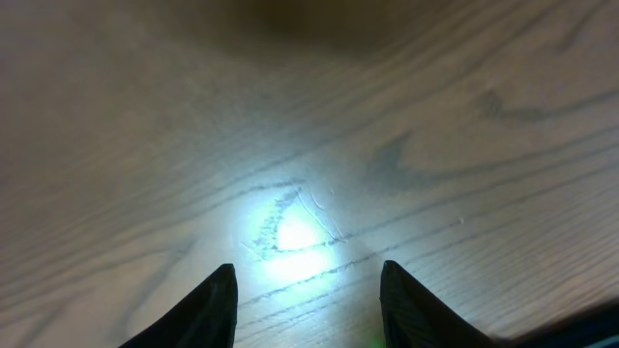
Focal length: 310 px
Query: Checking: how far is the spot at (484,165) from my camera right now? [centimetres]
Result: Around 20.6 centimetres.
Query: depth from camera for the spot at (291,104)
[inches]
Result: The depth is 7.5 inches.
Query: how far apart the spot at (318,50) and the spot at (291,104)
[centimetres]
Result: 3.5 centimetres
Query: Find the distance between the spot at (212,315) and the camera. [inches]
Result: 2.8 inches, roughly.
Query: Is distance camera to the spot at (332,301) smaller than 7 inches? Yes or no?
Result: No.
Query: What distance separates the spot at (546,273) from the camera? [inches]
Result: Looks like 9.2 inches.
